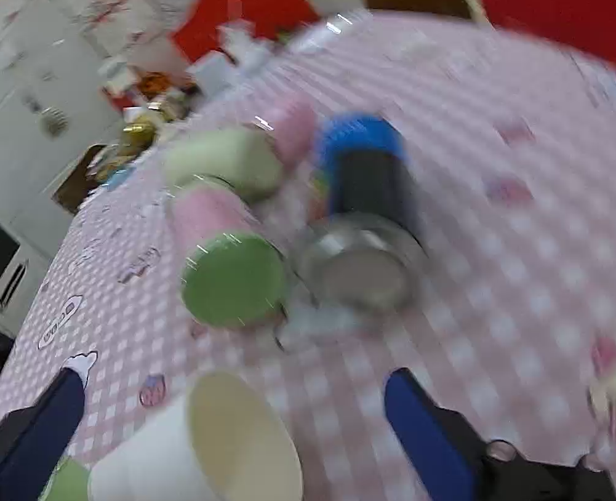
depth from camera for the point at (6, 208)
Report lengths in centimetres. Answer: 122.2 centimetres
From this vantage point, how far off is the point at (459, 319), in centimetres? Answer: 17.7 centimetres
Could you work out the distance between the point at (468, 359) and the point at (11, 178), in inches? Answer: 64.4 inches
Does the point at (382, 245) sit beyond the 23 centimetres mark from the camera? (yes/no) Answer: no
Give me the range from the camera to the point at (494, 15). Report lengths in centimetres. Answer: 51.4 centimetres
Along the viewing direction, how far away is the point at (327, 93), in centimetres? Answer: 47.3 centimetres
